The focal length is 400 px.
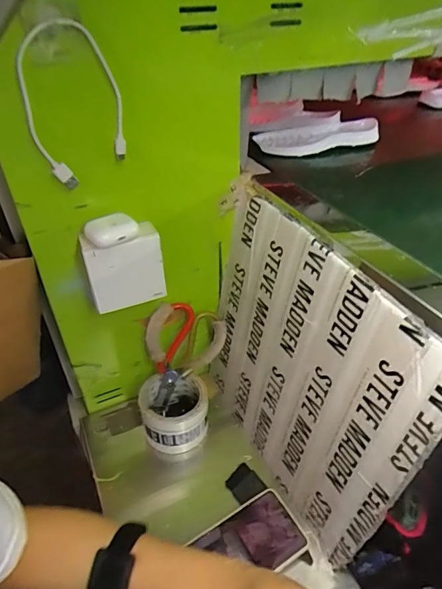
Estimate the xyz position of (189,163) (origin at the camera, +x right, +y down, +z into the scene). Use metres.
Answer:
(-0.035, -0.147, 0.455)

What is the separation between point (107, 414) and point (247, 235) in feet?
1.225

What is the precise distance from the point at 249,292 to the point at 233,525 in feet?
0.946

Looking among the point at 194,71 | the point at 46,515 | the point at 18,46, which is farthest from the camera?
the point at 194,71

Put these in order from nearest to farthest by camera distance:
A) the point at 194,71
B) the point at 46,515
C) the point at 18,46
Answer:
the point at 18,46 → the point at 46,515 → the point at 194,71

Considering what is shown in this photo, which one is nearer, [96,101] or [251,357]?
[96,101]

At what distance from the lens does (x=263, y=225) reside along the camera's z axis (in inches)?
19.02

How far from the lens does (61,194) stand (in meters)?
0.425

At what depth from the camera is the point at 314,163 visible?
1.968 feet

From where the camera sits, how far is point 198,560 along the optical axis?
35.8cm

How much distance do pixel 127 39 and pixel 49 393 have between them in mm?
532

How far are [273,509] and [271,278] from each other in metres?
0.288

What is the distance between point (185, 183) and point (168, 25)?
0.156 m

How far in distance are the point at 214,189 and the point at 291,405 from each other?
11.05 inches

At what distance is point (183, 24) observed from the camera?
1.305ft

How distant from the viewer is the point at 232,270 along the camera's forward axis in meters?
0.559

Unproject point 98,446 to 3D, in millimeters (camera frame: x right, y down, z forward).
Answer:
(-202, 251, 665)

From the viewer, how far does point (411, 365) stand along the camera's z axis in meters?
0.323

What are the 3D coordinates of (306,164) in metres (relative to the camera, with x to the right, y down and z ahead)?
(0.125, -0.191, 0.594)

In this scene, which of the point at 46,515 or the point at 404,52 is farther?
the point at 404,52

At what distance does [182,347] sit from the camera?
0.616m

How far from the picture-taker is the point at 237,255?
0.541 meters
